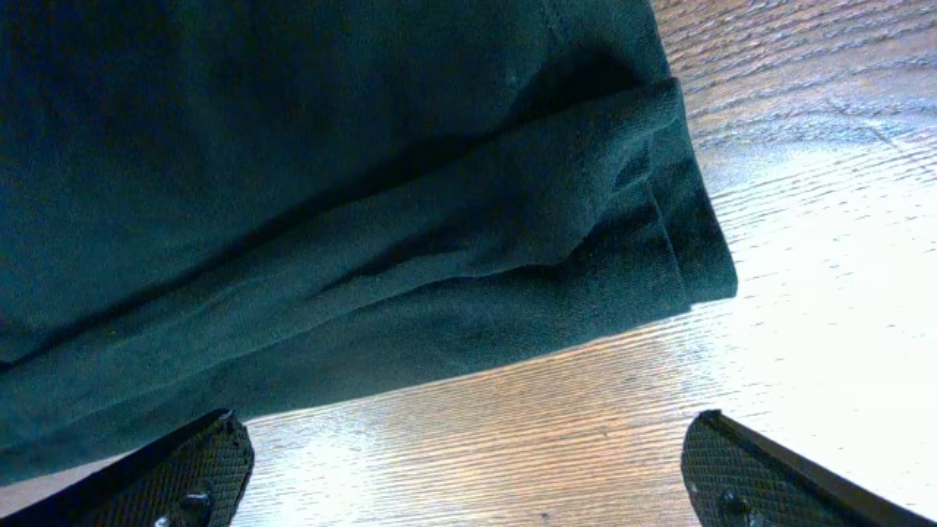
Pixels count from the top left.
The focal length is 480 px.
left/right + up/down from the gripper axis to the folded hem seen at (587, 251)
Right: 0.034 m; up: 0.020 m
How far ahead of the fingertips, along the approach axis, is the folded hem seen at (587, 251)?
0.048 m
